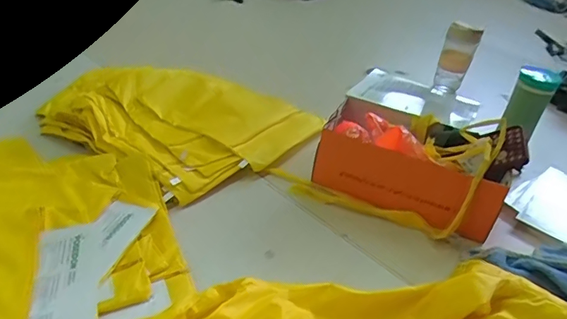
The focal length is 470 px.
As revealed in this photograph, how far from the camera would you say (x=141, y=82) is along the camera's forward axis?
0.976 m

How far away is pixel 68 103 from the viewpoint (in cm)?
87.6

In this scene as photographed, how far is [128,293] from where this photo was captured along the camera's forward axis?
0.568 meters

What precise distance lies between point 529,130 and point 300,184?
629 millimetres

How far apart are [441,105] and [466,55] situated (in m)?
0.140

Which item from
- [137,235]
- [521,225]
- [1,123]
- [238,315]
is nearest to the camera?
[238,315]

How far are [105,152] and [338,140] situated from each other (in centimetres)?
39.4

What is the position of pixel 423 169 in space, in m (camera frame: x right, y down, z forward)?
(0.223, 0.016, 0.753)

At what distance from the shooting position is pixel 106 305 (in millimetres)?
549

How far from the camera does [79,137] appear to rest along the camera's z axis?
2.733 feet

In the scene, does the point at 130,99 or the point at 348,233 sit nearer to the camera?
the point at 348,233

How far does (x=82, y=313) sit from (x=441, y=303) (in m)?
0.430

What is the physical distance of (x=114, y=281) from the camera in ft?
1.887

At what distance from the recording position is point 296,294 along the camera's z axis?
57.7 centimetres

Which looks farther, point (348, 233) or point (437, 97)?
point (437, 97)

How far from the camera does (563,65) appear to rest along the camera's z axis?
1685 mm

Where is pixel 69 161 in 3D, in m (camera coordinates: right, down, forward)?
(-0.351, 0.003, 0.775)

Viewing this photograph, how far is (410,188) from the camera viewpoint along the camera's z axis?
2.579ft

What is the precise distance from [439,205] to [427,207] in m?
0.020

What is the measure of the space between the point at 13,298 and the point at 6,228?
0.129 metres

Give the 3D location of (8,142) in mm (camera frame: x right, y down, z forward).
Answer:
(-465, -28, 801)

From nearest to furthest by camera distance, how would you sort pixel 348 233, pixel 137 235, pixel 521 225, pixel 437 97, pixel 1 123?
1. pixel 137 235
2. pixel 348 233
3. pixel 521 225
4. pixel 1 123
5. pixel 437 97

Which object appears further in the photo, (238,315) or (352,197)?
(352,197)
